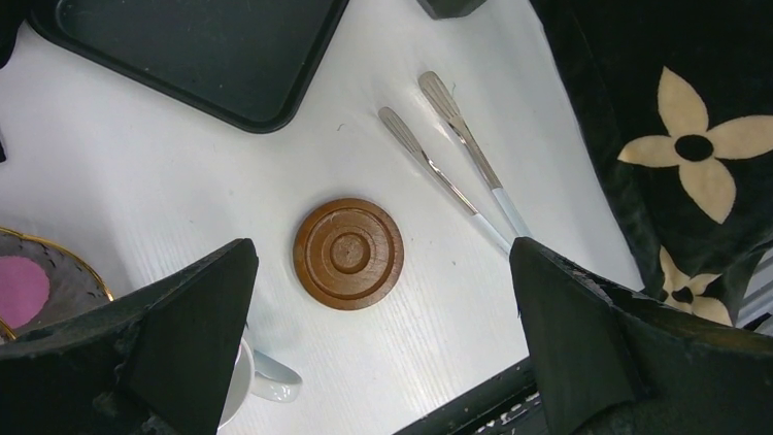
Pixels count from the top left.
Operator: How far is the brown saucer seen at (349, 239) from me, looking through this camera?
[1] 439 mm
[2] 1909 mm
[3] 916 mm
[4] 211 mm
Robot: [1]
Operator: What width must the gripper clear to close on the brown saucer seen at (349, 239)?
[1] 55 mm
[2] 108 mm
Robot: [2]
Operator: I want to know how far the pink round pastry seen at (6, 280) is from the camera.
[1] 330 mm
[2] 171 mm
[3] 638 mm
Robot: [1]
